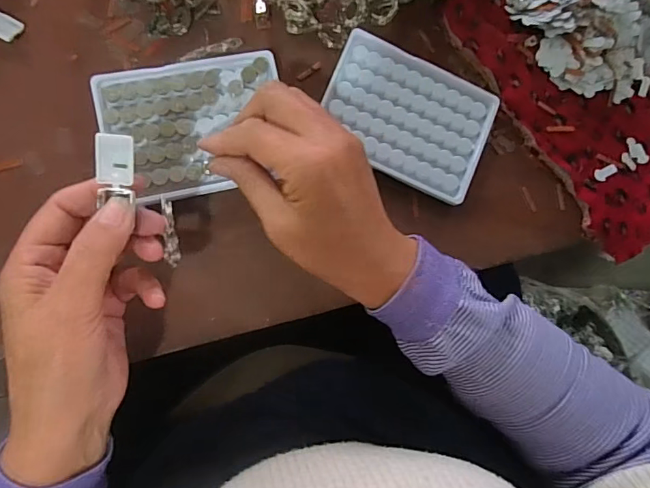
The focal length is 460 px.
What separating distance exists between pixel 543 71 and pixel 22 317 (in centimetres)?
41.1

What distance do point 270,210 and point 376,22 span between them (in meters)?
0.200

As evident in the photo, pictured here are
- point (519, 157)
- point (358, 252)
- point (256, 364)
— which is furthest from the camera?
point (256, 364)

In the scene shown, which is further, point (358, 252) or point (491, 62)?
point (491, 62)

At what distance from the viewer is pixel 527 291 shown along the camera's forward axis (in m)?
0.948

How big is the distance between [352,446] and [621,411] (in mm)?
171

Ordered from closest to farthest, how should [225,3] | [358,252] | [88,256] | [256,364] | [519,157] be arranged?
[88,256] < [358,252] < [225,3] < [519,157] < [256,364]

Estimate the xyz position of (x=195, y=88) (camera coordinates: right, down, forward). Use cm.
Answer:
(-9.4, -11.2, 32.4)

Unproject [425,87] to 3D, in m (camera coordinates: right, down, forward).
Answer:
(0.078, -0.124, 0.364)

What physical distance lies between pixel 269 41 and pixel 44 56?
16.3 centimetres

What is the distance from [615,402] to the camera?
30.3 centimetres

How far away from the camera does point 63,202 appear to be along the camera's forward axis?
0.828ft

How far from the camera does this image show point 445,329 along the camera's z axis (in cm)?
28.1

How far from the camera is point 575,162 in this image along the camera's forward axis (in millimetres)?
389

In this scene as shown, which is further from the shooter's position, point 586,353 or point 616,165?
point 616,165

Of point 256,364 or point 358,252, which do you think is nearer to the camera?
point 358,252

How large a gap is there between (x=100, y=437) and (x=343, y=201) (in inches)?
7.65

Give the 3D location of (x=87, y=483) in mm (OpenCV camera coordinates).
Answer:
(-137, 138, 260)

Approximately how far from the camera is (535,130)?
38.2 centimetres

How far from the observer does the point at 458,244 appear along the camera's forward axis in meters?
0.367

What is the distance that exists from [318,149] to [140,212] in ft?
0.363

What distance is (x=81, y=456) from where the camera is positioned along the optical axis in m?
0.249

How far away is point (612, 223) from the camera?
38.8 cm
